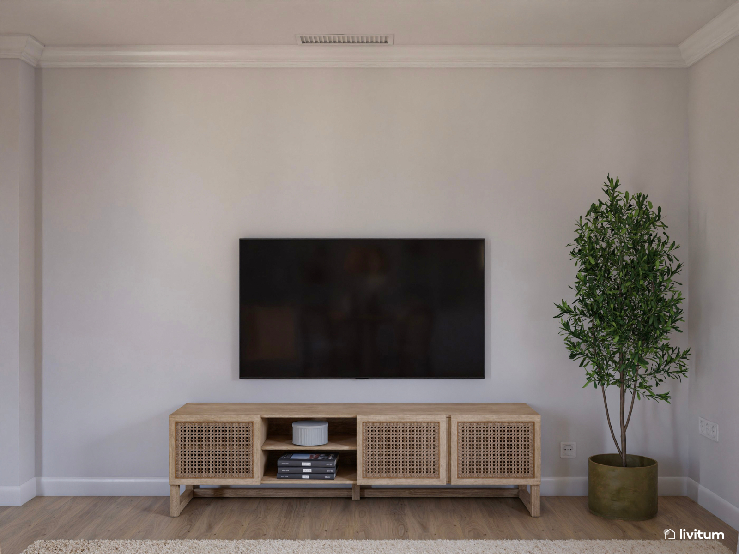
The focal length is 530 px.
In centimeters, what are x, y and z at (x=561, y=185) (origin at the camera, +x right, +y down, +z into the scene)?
(119, -57, 326)

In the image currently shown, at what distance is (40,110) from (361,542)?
10.3 feet

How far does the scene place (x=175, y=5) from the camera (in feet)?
9.02

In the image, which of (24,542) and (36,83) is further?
(36,83)

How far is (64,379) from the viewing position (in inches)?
128

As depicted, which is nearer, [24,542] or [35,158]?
[24,542]

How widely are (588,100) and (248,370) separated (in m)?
2.69

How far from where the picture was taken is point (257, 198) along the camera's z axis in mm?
3270

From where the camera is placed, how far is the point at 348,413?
9.71 feet

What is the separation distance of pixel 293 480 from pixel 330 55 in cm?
251

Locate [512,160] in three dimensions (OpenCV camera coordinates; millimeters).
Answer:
(887, -721, 3266)

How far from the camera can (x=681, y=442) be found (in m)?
3.23

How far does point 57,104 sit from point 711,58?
3.92 meters

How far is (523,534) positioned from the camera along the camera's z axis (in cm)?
269

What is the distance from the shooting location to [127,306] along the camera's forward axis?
3.27 metres

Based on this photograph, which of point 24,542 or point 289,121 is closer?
point 24,542

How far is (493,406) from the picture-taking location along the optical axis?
3145mm

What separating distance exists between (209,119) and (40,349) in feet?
5.80

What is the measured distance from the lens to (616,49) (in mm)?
3223

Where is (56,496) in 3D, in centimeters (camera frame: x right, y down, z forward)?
(-192, 134, 322)

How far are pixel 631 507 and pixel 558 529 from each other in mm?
446
